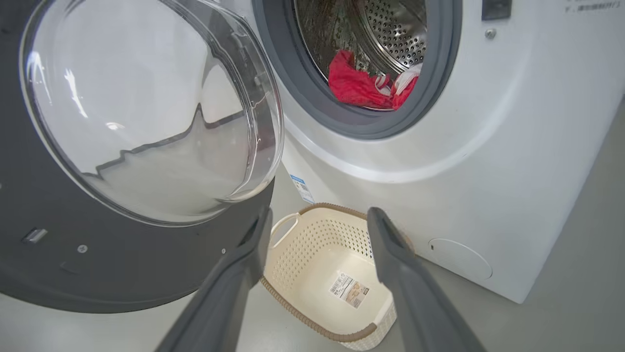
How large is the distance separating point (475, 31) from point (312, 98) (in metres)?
0.291

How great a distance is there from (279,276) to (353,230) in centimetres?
19.4

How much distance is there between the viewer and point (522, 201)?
0.865 feet

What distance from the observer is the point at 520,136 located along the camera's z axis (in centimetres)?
22.4

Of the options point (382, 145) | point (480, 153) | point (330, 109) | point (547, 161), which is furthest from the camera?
point (330, 109)

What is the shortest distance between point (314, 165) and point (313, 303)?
30.4cm

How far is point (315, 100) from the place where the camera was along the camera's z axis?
18.26 inches

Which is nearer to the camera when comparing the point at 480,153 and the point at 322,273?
the point at 480,153

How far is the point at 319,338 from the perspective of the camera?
464mm

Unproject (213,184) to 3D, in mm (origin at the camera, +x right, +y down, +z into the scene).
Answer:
(-109, 9, 262)

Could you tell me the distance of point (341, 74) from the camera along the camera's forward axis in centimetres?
45.8

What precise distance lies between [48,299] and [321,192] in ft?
1.680

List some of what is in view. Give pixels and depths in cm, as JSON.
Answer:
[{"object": "basket", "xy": [313, 244], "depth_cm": 60.5}]

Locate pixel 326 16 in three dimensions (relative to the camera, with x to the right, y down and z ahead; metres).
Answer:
(0.032, -0.346, 0.515)

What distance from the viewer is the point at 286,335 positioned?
48.9 cm

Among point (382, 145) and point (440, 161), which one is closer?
point (440, 161)

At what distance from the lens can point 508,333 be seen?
36.9cm

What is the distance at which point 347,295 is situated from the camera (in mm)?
504
